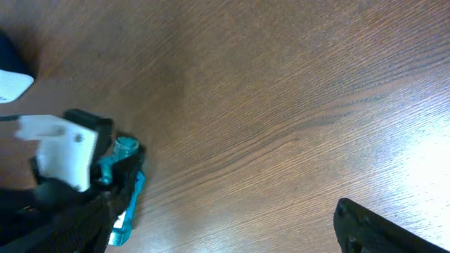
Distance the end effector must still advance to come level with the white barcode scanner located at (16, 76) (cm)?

27.1 cm

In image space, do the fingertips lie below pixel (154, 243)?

no

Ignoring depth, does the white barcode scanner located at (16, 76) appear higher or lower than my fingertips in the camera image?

higher

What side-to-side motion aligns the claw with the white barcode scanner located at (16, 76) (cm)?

31.7 cm to the left

